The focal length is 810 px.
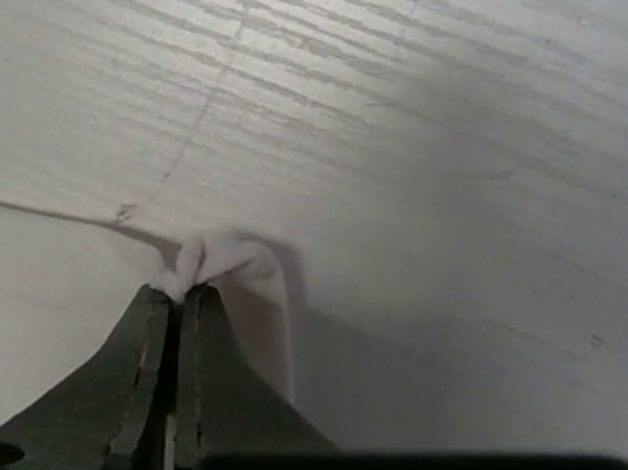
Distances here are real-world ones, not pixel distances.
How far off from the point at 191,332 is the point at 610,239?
79 mm

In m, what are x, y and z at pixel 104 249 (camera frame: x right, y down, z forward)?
(-0.043, 0.003, 0.162)

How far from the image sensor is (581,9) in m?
0.146

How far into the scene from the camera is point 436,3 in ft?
0.488

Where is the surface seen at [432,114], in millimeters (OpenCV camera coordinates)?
(21, -22, 151)

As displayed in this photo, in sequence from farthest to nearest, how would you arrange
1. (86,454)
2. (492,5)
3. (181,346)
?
1. (492,5)
2. (181,346)
3. (86,454)

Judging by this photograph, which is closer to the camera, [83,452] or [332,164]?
[83,452]

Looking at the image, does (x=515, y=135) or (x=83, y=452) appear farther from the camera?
(x=515, y=135)

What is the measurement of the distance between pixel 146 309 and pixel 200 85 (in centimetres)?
5.0

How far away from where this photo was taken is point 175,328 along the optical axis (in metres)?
0.125

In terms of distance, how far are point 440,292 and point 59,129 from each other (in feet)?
0.268

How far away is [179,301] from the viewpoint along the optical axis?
0.153 meters

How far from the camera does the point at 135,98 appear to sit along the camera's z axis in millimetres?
157

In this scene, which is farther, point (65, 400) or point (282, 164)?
point (282, 164)

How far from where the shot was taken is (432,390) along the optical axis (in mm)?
158

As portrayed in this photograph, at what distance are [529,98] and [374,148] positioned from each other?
2.9cm

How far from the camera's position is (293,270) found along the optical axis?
158 mm

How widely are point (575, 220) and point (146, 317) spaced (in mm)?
79

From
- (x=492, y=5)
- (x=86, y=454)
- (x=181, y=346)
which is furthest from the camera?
(x=492, y=5)

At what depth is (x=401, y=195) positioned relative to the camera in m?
0.154

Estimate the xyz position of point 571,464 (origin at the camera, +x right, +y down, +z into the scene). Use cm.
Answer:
(1.0, 0.9, 3.5)

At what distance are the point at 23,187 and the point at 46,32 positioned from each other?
32mm

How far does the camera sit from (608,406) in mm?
155
